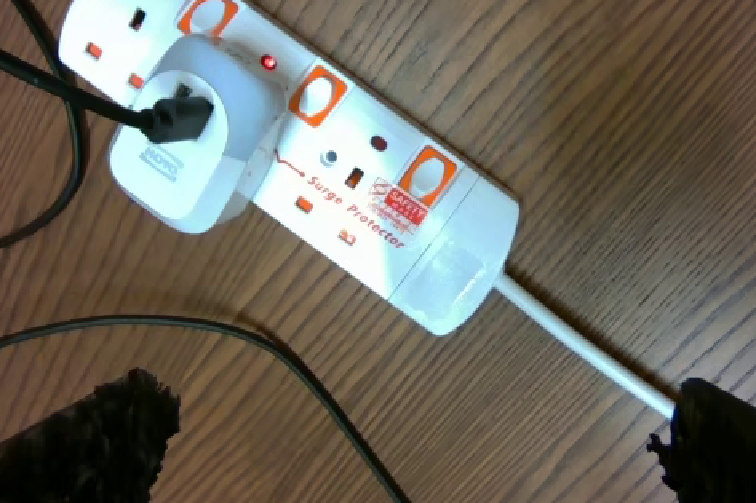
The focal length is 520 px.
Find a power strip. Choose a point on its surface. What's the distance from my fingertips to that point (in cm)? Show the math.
Where the fingertips would meet: at (422, 403), depth ≈ 9.5 cm
Power strip: at (370, 189), depth ≈ 20.8 cm
Forward = object depth − fingertip depth = 20.8 − 9.5 = 11.3 cm
Right of the fingertips ≈ -2.1 cm
Down from the fingertips ≈ -4.4 cm
Total distance = √(forward² + right² + down²) = √(11.3² + (-2.1)² + (-4.4)²) = 12.3 cm
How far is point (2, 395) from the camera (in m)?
0.290
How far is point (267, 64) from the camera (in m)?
0.205
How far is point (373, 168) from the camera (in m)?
0.207
